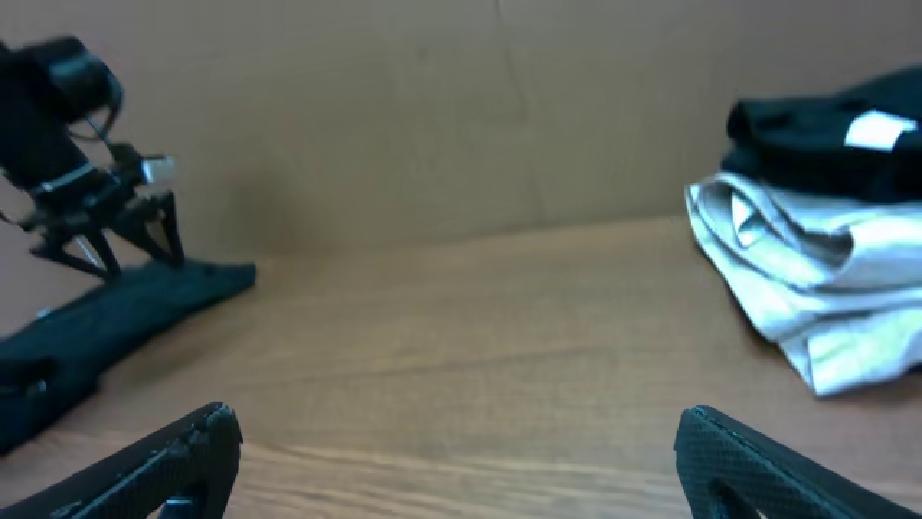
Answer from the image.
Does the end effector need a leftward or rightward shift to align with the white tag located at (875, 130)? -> right
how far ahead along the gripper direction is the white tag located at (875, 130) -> ~233mm
